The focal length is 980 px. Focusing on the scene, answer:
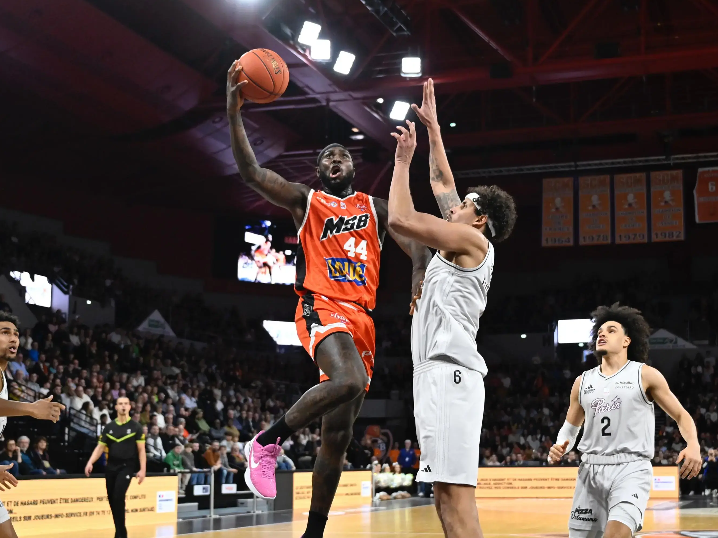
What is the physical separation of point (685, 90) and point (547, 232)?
5024 millimetres

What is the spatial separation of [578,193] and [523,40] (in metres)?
3.55

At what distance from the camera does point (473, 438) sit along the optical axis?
13.5ft

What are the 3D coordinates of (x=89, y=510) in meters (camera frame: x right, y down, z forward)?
(-4.10, 3.72, 15.40)

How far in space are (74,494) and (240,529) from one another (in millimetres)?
2594

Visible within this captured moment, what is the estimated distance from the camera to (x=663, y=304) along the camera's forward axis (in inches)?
1145

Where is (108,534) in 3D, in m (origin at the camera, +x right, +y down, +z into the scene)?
(-3.56, 3.81, 14.35)

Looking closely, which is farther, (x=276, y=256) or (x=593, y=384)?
(x=276, y=256)

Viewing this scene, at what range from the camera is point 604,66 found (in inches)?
719

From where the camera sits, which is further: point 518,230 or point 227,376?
point 518,230

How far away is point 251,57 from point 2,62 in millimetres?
14525

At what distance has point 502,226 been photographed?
182 inches

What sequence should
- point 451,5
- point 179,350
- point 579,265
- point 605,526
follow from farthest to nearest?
point 579,265, point 179,350, point 451,5, point 605,526

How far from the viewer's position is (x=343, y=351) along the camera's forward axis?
4798 millimetres

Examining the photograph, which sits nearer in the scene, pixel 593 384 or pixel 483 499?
pixel 593 384

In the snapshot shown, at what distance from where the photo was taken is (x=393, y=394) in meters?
30.7

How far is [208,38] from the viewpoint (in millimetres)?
19892

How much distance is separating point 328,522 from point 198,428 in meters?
6.35

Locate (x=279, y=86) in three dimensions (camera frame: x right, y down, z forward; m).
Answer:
(-0.40, -0.94, 5.19)

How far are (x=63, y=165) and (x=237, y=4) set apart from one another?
898 cm

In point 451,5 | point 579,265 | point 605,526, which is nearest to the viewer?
point 605,526

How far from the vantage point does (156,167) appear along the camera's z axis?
963 inches

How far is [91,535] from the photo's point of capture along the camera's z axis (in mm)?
14102
